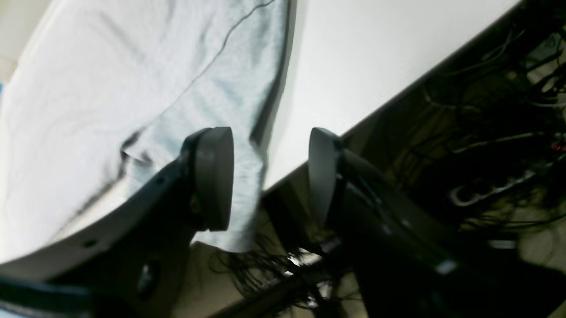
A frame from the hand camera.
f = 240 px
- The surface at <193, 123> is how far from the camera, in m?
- 0.231 m
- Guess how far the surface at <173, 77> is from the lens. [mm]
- 259 mm
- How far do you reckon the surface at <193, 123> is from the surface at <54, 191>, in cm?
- 27.2 cm
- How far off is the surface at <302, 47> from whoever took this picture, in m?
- 0.192 m
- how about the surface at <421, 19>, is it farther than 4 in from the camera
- yes
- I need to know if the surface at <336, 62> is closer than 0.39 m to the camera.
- yes
